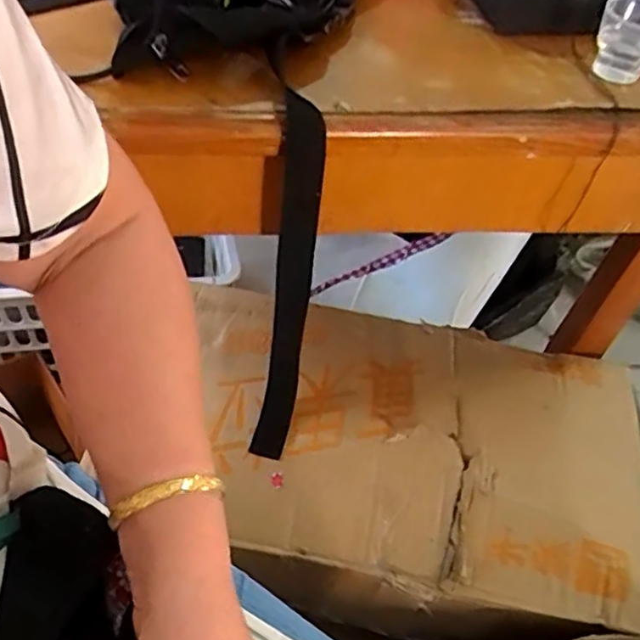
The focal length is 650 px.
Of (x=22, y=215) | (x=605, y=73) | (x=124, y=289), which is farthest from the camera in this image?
(x=605, y=73)

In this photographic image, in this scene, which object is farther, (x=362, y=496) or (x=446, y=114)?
(x=362, y=496)

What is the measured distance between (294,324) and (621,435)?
0.36 m

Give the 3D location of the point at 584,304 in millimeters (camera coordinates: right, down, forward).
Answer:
(275, -9, 730)

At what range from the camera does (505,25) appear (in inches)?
24.06

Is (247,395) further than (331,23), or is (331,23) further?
(247,395)

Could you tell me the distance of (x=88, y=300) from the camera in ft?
1.03

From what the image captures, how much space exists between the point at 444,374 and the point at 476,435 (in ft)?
0.25

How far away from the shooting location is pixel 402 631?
649 mm

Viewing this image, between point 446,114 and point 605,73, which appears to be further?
point 605,73

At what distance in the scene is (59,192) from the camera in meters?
0.29

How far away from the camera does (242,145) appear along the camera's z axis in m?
0.48

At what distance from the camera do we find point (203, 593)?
0.878ft

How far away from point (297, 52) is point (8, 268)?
27.8 centimetres

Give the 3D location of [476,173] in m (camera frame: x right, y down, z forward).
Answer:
(0.118, -0.107, 0.546)

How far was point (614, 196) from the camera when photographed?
1.955ft

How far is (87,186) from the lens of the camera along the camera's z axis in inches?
11.95

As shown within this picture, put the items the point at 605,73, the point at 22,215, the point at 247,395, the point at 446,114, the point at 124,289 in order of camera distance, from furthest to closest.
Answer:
the point at 247,395, the point at 605,73, the point at 446,114, the point at 124,289, the point at 22,215

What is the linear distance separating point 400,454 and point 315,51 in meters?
0.35

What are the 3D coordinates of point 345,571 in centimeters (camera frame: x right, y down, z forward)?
(2.3, 23.1, 56.7)

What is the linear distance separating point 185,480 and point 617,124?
1.388 feet

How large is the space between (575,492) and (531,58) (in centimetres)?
37.5

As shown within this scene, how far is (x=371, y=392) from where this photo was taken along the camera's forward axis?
0.66 metres
